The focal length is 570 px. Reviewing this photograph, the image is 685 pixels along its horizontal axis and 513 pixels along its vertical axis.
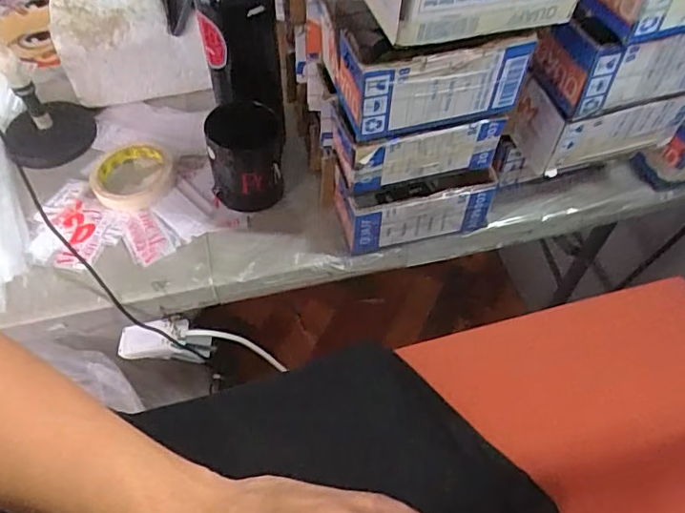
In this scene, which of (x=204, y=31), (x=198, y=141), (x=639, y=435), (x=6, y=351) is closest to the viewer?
(x=6, y=351)

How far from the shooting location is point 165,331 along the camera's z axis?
0.659 metres

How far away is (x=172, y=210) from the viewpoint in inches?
25.84

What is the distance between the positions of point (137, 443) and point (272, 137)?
14.42 inches

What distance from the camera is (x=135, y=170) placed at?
70.3cm

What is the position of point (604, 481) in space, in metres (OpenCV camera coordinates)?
(0.168, 0.144, 0.363)

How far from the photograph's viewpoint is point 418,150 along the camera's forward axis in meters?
0.529

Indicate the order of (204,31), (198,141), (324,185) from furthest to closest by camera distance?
1. (198,141)
2. (324,185)
3. (204,31)

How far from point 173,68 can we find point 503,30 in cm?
47.2

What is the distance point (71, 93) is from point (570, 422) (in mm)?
728

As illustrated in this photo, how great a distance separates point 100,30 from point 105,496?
0.597m

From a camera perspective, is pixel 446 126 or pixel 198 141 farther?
pixel 198 141

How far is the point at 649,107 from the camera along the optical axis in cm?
53.5

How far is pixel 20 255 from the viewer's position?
0.629 meters

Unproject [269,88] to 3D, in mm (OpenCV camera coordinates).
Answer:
(-93, -216, 726)

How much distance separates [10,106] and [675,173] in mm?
843

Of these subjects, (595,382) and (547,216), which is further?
(547,216)

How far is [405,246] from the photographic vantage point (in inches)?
24.80

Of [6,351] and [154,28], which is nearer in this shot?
[6,351]

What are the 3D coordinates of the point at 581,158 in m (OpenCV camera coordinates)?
(0.244, -0.100, 0.579)

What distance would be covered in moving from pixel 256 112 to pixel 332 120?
0.117m

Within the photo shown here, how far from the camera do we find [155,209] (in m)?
0.657

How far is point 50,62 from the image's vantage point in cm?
83.6
